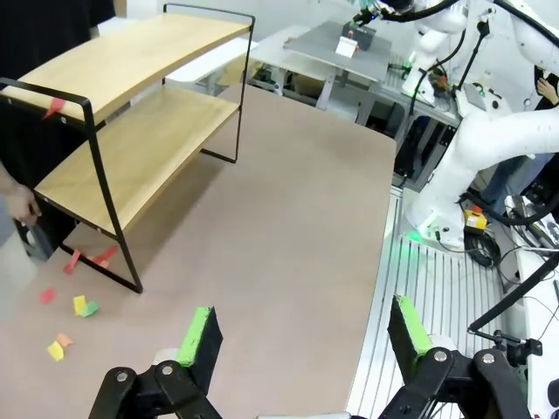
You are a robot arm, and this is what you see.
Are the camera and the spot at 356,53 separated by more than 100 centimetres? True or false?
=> True.
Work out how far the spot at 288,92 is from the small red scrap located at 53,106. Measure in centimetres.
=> 272.0 centimetres.
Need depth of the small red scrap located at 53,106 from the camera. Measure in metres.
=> 0.259 metres.
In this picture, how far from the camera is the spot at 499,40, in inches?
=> 91.9 inches.
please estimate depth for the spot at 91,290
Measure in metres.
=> 0.480 metres.
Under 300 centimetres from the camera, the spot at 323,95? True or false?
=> True.
